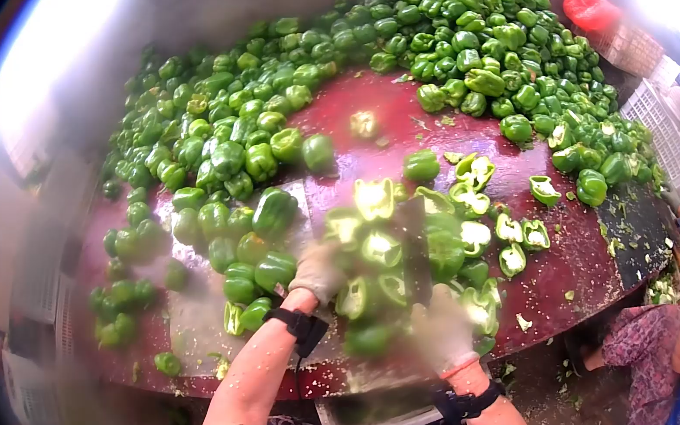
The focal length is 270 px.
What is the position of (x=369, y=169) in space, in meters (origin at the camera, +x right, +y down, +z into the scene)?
(0.067, -0.100, 0.616)

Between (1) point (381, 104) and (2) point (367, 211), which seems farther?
(1) point (381, 104)

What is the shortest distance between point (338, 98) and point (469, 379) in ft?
2.551

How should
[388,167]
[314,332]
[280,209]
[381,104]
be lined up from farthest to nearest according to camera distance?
[381,104]
[388,167]
[280,209]
[314,332]

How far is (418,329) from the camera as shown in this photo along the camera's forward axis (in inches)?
11.77

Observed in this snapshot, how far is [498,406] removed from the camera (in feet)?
0.703

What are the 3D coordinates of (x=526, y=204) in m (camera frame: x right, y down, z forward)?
(0.435, -0.030, 0.519)

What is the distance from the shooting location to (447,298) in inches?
11.95

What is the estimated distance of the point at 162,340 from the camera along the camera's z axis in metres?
0.492

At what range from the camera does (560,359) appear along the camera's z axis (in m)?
0.549

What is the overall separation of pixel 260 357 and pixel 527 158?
0.755 m

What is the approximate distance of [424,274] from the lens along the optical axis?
348 mm

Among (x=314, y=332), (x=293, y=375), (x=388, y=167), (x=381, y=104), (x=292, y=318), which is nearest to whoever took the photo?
(x=292, y=318)

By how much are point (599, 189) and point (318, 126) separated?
0.781m

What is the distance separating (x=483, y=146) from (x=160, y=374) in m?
1.007

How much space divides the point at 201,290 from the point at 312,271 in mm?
314

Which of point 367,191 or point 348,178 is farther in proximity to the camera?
point 348,178

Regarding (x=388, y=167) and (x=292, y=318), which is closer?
(x=292, y=318)

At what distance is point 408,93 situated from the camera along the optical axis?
74.5cm

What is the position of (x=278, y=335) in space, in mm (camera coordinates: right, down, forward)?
(-86, 162, 326)

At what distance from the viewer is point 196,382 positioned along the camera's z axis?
0.438 meters

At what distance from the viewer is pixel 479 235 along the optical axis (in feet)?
1.498

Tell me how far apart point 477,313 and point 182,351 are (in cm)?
62.7
